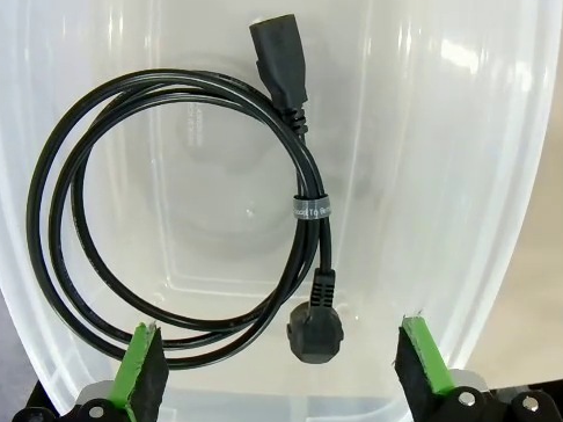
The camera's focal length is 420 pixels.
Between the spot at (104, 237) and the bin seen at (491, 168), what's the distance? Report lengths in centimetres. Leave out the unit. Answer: 21.3
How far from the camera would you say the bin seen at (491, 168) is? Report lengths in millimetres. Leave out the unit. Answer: 150
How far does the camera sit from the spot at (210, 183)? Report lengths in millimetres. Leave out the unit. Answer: 252
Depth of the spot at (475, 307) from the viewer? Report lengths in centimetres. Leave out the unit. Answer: 16.3
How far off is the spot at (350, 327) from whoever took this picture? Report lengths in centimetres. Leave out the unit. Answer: 31.3
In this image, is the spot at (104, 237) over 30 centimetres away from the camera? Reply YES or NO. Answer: NO.
